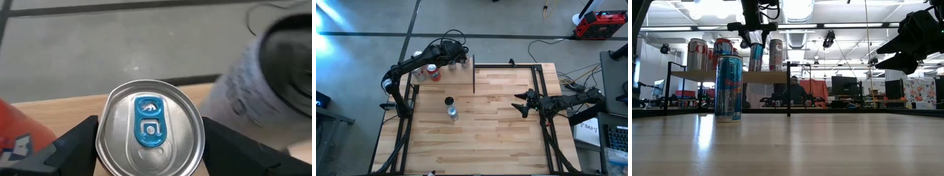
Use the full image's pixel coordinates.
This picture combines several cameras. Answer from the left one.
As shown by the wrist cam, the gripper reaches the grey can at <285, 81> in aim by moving up.
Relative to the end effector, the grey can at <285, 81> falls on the right.
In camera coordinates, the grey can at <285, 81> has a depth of nine centimetres.
